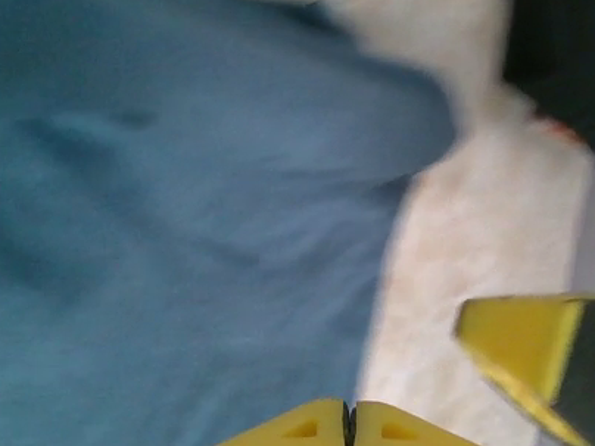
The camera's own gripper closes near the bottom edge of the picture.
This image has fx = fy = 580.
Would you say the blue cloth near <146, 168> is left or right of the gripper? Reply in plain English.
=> In the photo, the blue cloth near <146, 168> is found to the left of the gripper.
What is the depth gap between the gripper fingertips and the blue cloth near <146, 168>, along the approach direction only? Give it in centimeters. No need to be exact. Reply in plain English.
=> Along the gripper's pointing direction, the blue cloth near <146, 168> lies ahead of the fingertips by 14cm.
